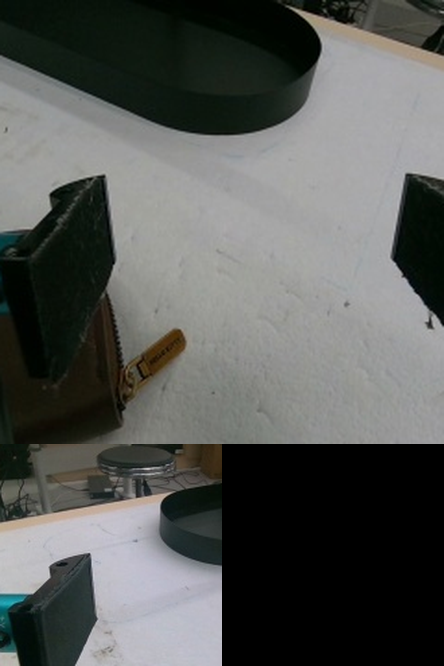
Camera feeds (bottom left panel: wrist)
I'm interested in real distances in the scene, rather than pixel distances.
From pixel <155, 460>, how far is pixel <156, 452>? Tell me briefly.
=> Looks like 5.1 in.
Which object lies further away from the lens, pixel <155, 460> or pixel <19, 550>? Tell me briefly.
=> Pixel <155, 460> is the more distant one.
Give me the range from the camera to pixel <144, 533>. Tell me briefly.
=> It's 13.9 in away.
Pixel <194, 595>: more than 19 in from the lens or not?
=> no
Taking pixel <3, 506> as the reference, how far behind it is pixel <98, 502> in depth? Tell me briefly.
=> My estimate is 23.4 in.
